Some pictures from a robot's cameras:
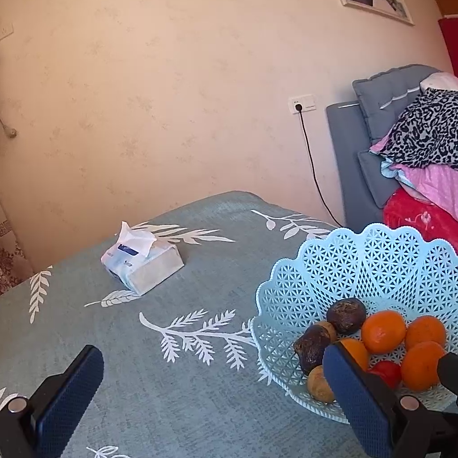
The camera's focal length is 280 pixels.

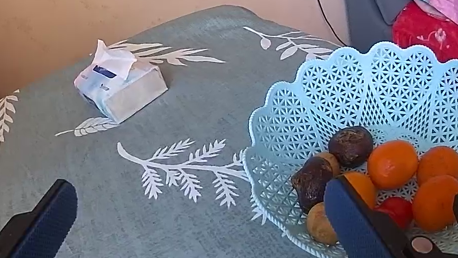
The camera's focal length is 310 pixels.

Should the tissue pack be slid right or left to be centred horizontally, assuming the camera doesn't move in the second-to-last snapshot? right
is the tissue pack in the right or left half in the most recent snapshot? left
